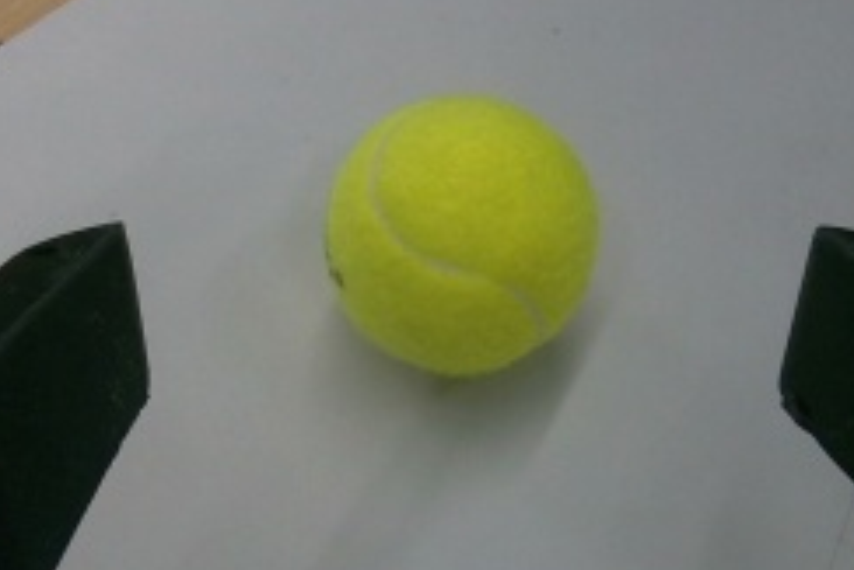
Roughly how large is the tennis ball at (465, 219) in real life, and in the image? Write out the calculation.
Real size: about 6.2 cm
Edges: (417, 366), (504, 104)
Size in pixels = sqrt((504 - 417)^2 + (366 - 104)^2) = 276 px
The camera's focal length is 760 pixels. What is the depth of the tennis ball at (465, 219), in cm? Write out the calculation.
Depth = focal length * real size / size in pixels = 760 * 6.2 / 276 = 17.1 cm
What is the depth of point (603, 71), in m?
0.28
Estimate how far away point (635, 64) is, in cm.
28.1
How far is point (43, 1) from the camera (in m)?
0.31
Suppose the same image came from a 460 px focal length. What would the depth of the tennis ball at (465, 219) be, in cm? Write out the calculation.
Depth = focal length * real size / size in pixels = 460 * 6.2 / 276 = 10.3 cm
